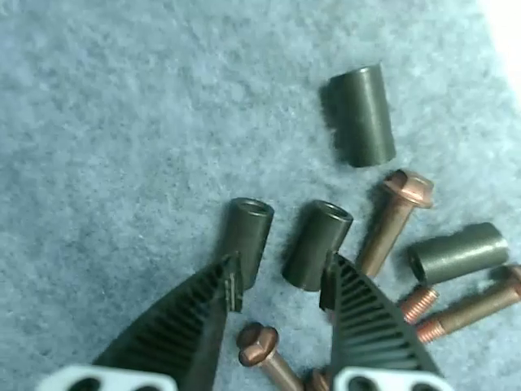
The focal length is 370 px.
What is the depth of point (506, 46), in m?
0.138
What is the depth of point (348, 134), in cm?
13.5
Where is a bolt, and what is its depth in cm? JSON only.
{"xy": [411, 191], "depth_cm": 13.7}
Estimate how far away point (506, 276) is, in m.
0.159
